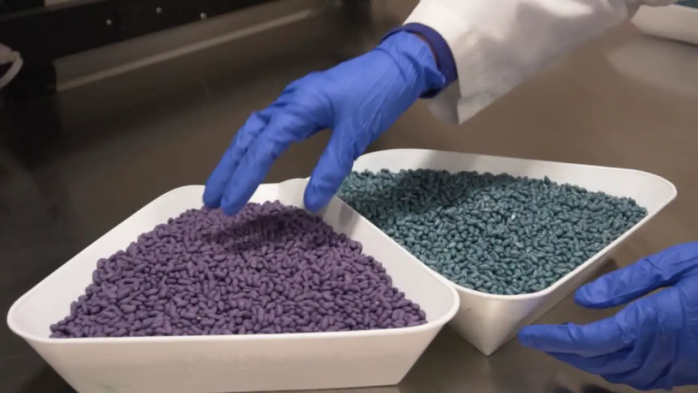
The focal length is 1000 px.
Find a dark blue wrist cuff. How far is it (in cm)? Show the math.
Location: (438, 50)
Edges: (411, 23), (453, 82)
Size in the image = √((453 - 411)² + (82 - 23)²) = 72 px
Physical size ≈ 5.2 cm
Distance = focal length × physical size / size in the image = 1000 × 5.2 / 72 = 72.2 cm
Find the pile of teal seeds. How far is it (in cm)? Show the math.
Location: (491, 224)
Edges: (338, 194), (637, 221)
Size in the image = √((637 - 338)² + (221 - 194)²) = 300 px
Physical size ≈ 21.6 cm
Distance = focal length × physical size / size in the image = 1000 × 21.6 / 300 = 72.0 cm
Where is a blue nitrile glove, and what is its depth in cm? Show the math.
Location: (321, 108)
Edges: (204, 201), (432, 54)
Size in the image = √((432 - 204)² + (201 - 54)²) = 271 px
Physical size ≈ 19.0 cm
Distance = focal length × physical size / size in the image = 1000 × 19.0 / 271 = 70.1 cm
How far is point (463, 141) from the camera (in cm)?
91.9
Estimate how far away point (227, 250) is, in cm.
69.4
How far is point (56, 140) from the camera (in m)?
0.92
